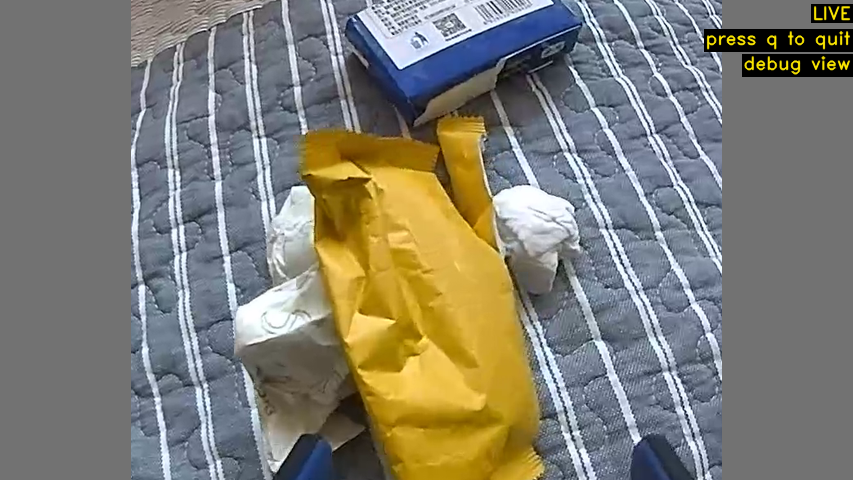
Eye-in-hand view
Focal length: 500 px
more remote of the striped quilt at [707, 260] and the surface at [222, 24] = The surface at [222, 24].
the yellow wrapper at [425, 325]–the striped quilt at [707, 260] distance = 12.4 cm.
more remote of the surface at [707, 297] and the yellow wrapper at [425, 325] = The surface at [707, 297].
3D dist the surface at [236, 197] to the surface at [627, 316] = 16.7 cm.
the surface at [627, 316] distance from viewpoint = 17.5 cm.
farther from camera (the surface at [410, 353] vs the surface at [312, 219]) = The surface at [312, 219].
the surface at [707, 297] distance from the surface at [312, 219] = 15.3 cm.
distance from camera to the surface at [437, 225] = 15.1 cm.
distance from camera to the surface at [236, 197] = 20.8 cm.
